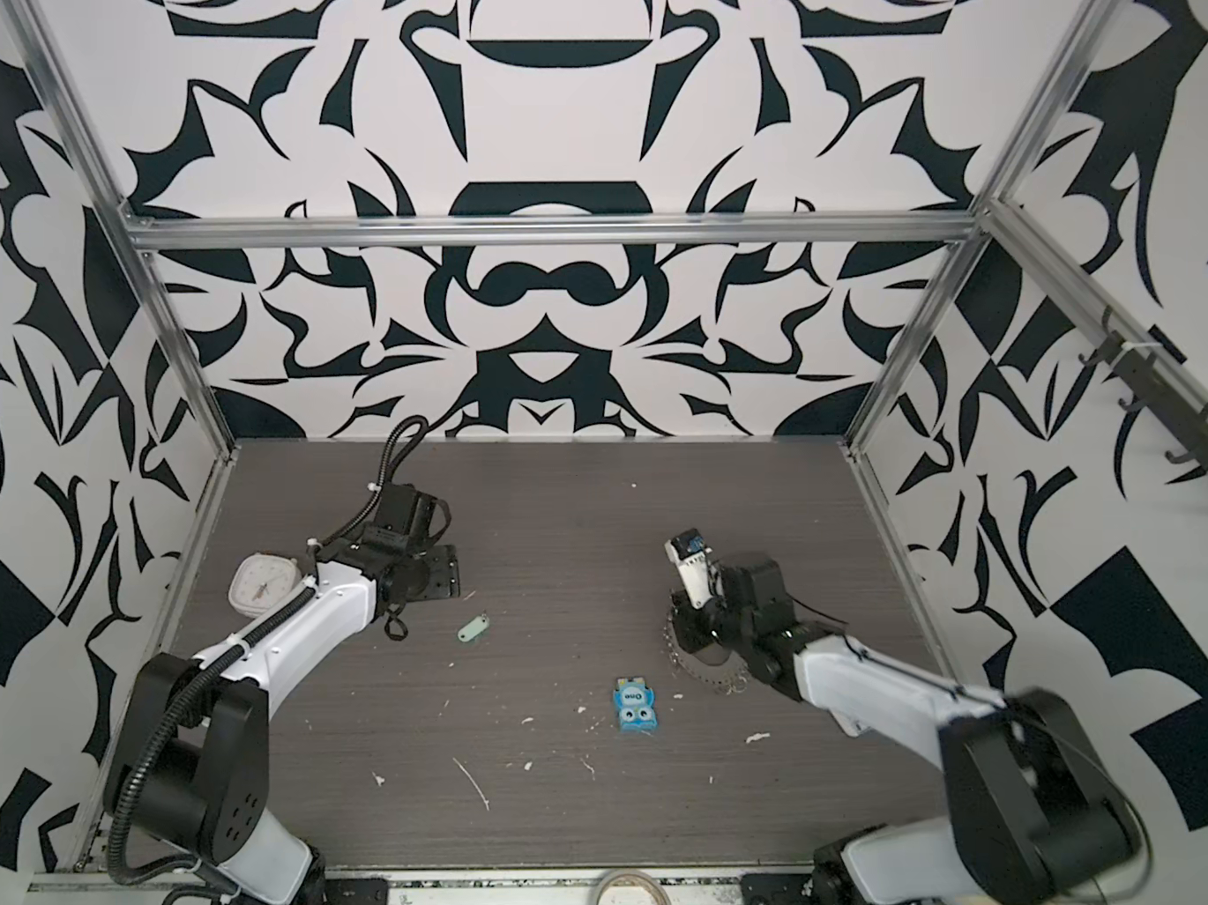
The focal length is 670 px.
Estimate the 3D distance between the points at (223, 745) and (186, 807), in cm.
5.0
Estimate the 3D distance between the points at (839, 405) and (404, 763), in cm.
97.0
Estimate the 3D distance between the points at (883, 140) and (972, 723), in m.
0.763
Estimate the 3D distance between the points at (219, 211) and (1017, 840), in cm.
110.2
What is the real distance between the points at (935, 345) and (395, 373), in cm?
87.9
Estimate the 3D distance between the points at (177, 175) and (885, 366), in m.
1.131
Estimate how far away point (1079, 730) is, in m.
0.461
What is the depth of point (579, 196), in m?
0.931
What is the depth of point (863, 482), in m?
1.231
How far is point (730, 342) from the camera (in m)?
1.129
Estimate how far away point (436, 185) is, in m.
0.913
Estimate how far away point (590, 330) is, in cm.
110.3
